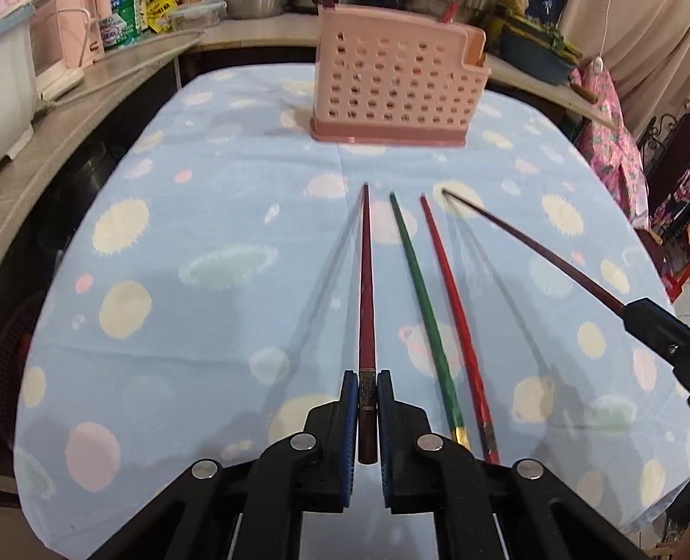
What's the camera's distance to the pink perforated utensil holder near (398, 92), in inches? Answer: 11 in
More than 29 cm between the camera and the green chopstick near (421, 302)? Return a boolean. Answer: False
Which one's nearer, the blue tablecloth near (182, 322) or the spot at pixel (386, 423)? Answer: The spot at pixel (386, 423)
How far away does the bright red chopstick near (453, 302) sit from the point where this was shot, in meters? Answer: 0.22 m
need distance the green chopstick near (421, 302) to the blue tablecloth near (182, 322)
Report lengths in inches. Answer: 7 in
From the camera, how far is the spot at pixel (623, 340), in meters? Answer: 0.22 m
